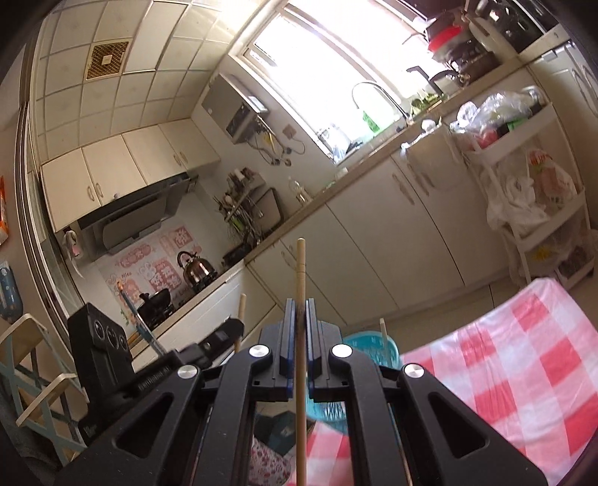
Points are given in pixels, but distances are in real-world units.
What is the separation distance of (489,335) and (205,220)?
221.6cm

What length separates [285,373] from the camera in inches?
2.85

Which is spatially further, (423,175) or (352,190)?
(352,190)

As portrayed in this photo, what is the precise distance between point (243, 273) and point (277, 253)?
0.31 metres

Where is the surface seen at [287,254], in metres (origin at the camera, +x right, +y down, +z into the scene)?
(-0.071, 0.021, 1.304)

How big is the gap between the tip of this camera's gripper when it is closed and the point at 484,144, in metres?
0.62

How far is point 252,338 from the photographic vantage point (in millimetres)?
1333

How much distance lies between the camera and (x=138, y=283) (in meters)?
1.45

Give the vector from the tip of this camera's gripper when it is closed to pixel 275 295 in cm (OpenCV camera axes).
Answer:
(-17.3, 27.0, 142.1)

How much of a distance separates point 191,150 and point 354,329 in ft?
6.36

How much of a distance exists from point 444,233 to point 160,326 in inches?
55.70

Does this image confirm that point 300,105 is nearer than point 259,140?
Yes

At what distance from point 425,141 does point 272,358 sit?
73.7 centimetres

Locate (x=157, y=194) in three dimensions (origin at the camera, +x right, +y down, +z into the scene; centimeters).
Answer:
(-101.9, -39.3, 137.6)

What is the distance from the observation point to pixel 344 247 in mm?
1102

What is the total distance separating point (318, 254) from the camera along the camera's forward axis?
120.1 centimetres

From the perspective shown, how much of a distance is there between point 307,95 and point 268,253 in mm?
1169

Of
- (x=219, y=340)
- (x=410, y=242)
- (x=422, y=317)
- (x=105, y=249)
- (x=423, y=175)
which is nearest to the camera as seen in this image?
(x=219, y=340)

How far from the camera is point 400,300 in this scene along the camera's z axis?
3.545ft

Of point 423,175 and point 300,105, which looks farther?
point 300,105

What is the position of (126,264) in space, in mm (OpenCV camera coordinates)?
(-1370, 115, 1428)

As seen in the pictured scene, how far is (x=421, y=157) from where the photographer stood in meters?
0.62

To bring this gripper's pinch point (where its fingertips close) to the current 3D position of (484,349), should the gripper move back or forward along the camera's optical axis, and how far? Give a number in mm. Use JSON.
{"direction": "forward", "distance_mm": 119}

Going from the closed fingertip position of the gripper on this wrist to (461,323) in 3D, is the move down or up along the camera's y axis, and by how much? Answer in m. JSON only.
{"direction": "down", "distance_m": 0.283}

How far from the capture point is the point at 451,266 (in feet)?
2.80

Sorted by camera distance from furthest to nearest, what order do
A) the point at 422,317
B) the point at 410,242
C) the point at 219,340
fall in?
the point at 422,317
the point at 410,242
the point at 219,340

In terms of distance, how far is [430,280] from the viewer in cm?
94.3
